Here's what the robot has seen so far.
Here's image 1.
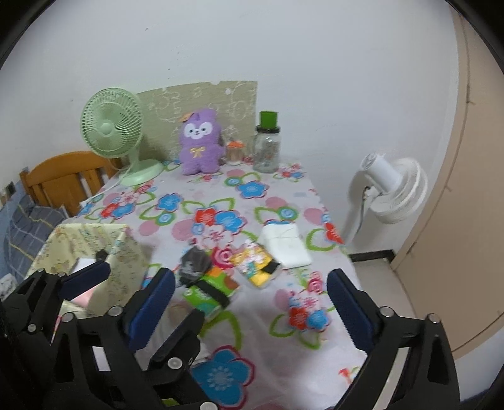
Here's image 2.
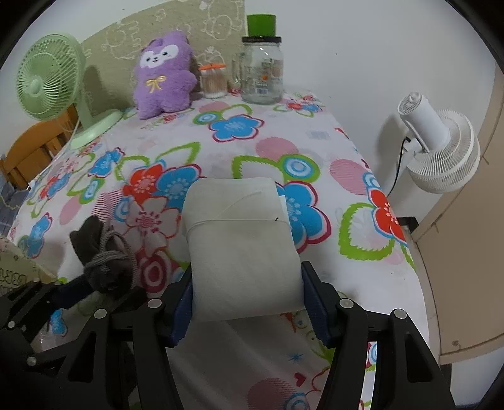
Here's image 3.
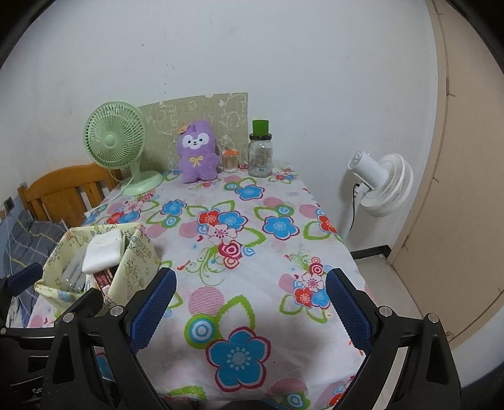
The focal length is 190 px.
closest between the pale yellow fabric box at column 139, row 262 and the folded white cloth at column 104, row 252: folded white cloth
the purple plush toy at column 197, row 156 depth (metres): 0.591
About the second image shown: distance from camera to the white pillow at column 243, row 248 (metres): 0.104
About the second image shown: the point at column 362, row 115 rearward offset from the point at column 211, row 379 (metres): 0.368
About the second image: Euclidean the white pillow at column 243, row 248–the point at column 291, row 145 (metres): 0.180
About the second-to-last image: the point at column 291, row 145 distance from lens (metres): 0.236
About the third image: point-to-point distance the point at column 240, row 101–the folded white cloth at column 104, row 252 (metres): 0.637
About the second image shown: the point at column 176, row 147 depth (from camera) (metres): 0.245
